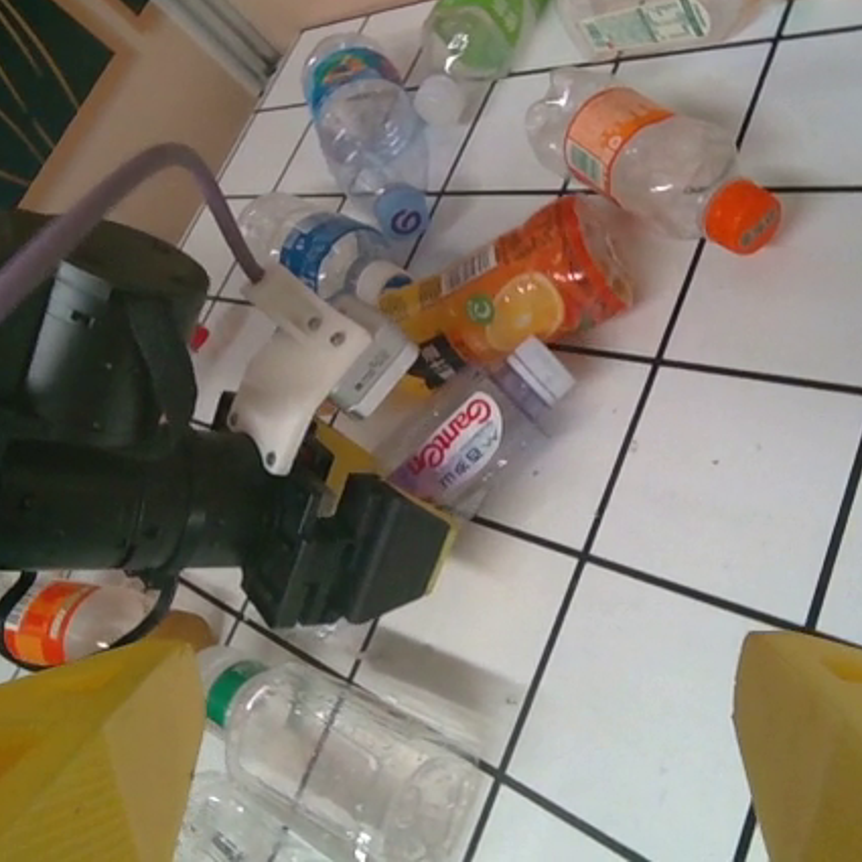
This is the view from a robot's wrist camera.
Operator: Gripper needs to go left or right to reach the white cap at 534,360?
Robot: Right
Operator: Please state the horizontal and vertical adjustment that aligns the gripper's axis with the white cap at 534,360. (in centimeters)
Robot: 3.7 centimeters right, 8.6 centimeters down
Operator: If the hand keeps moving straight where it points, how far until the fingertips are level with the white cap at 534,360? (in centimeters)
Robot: 27.5 centimeters
